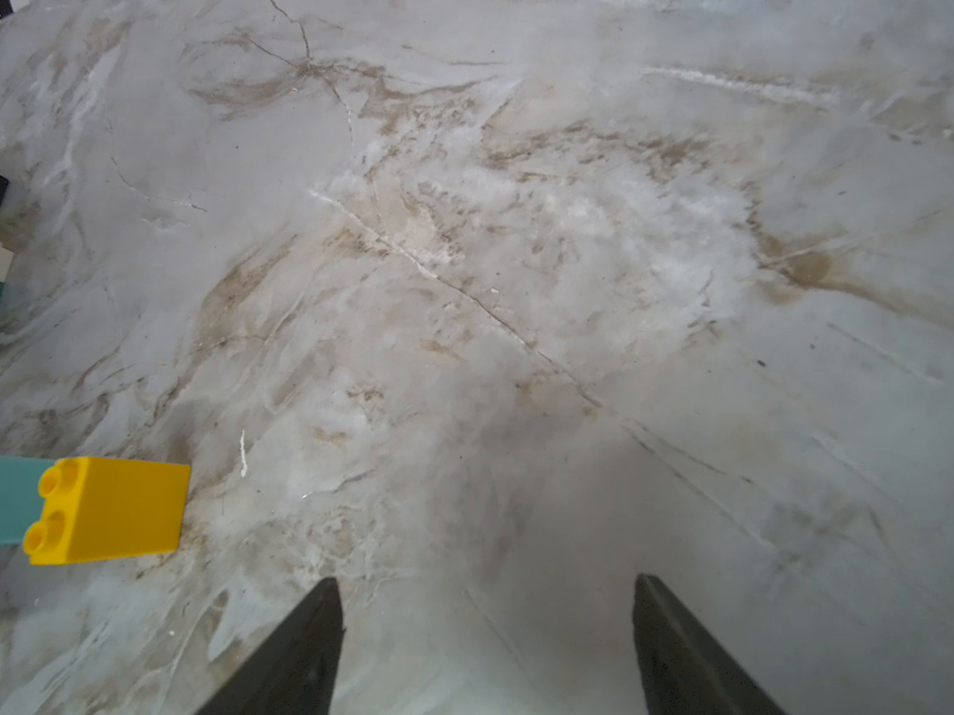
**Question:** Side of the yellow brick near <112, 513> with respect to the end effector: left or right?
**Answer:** left

